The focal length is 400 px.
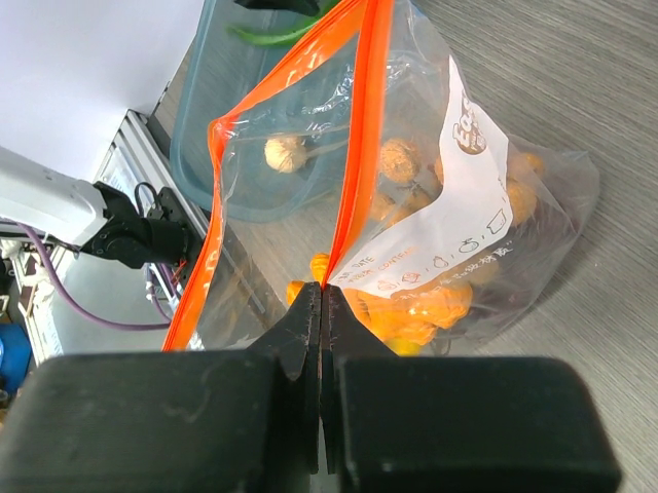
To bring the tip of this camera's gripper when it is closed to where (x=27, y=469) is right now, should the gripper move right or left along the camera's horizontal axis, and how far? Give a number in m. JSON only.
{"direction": "left", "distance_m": 0.019}

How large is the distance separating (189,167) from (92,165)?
1.333 feet

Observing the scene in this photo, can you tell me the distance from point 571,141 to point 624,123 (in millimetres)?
35

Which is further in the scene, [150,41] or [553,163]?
[150,41]

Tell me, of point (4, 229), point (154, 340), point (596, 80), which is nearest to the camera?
point (596, 80)

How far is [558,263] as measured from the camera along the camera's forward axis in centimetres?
29.8

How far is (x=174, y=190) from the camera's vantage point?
0.614 m

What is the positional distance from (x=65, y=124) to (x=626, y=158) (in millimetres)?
788

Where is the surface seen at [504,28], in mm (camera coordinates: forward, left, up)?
(348, -151, 190)

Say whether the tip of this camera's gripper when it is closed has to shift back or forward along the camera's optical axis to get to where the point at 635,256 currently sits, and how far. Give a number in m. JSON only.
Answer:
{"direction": "forward", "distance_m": 0.132}

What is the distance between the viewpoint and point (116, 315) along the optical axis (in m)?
0.688

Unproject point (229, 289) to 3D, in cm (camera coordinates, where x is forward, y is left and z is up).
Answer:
(52.6, 13.2, -5.6)

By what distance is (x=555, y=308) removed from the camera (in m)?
0.307

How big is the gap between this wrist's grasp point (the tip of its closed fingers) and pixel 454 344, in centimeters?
22.4

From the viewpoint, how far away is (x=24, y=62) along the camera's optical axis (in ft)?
1.928

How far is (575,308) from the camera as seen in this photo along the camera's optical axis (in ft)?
0.983

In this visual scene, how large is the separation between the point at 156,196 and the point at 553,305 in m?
0.563

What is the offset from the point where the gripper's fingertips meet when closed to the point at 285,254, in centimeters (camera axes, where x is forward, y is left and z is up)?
(32.5, 5.0, 0.8)

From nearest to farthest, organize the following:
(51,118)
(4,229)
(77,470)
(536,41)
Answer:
(77,470), (536,41), (51,118), (4,229)

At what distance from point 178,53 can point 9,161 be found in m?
0.418

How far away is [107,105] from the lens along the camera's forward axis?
697 mm

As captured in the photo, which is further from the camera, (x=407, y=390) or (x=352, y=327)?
(x=352, y=327)

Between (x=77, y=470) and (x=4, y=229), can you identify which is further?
(x=4, y=229)

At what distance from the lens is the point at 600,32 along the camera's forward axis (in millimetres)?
305

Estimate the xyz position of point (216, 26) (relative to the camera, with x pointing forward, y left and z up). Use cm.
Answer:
(46.9, 13.4, 25.9)

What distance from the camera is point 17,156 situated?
39.2 centimetres

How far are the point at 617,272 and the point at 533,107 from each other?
146 mm
